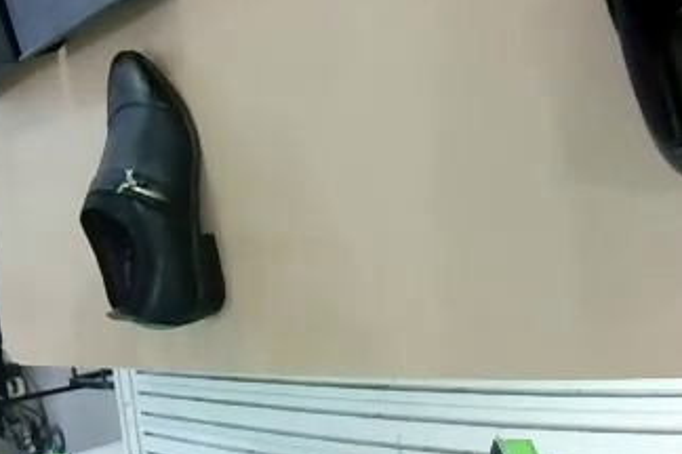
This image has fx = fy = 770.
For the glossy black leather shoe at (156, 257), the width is 0.100 meters.
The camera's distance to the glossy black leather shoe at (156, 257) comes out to 0.647 meters.
